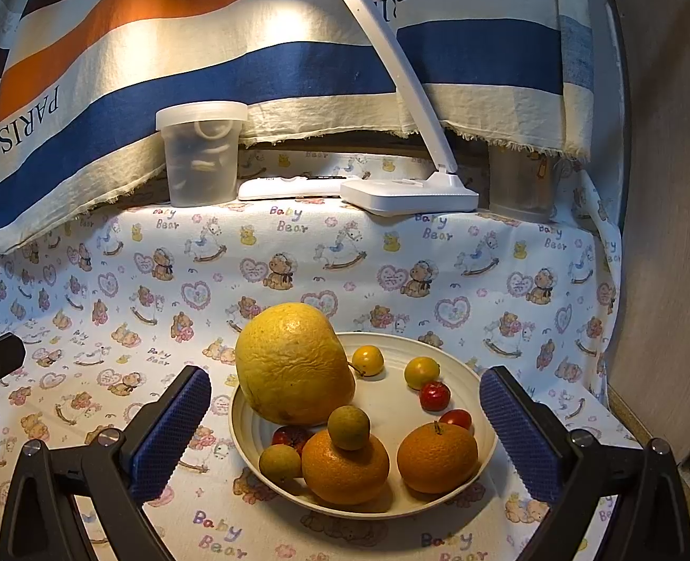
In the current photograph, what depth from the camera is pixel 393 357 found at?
0.967 feet

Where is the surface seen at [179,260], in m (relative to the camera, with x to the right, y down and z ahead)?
(-0.169, -0.020, 0.300)

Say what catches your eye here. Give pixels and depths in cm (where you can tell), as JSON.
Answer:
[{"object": "lidded translucent tub", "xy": [201, 153], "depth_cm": 28.3}, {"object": "lit white desk lamp", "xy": [410, 192], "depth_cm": 27.4}, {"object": "bear-print cloth", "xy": [294, 256], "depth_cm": 29.5}, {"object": "hanging striped towel", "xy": [135, 50], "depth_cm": 22.3}, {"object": "white remote", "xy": [288, 187], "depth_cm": 32.8}, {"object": "bowl", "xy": [484, 438]}]

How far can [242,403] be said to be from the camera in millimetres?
216

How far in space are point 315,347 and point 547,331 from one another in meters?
0.24

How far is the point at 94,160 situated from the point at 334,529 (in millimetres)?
381

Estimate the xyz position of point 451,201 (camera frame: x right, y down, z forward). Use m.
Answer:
(0.100, -0.074, 0.288)

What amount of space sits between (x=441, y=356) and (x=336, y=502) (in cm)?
17.0

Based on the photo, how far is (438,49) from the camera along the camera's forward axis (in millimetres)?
229

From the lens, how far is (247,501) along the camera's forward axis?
15.8 centimetres

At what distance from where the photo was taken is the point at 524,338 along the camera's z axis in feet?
0.93

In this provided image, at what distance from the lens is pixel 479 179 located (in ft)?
1.18

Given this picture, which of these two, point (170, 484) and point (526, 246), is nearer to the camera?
point (170, 484)

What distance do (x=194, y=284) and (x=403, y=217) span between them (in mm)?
219

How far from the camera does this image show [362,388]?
0.26 metres

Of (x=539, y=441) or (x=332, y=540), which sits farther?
(x=332, y=540)

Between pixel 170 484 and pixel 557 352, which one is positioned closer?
pixel 170 484

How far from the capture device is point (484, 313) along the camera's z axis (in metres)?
0.30
